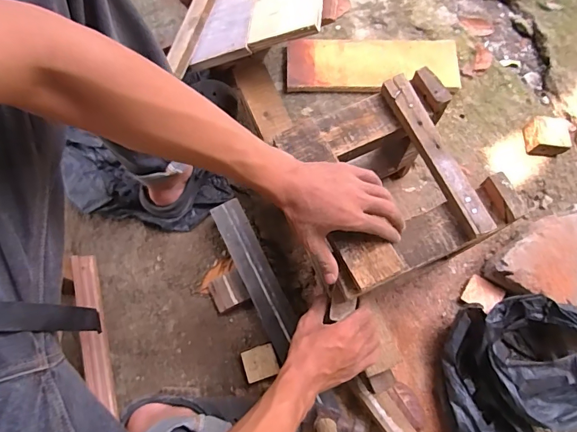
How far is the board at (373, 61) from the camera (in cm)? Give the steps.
Endpoints: (286, 64), (459, 64)
True size ≈ 35.7 cm
Apparent size = 459 - 286 = 173 px
Focal length ≈ 410 px
Distance = focal length · true size / apparent size = 410 · 35.7 / 173 = 84.6 cm
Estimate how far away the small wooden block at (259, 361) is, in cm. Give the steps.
Endpoints: (254, 347), (265, 380)
True size ≈ 6.0 cm
Apparent size = √((265 - 254)² + (380 - 347)²) = 35 px
Distance = focal length · true size / apparent size = 410 · 6.0 / 35 = 70.3 cm
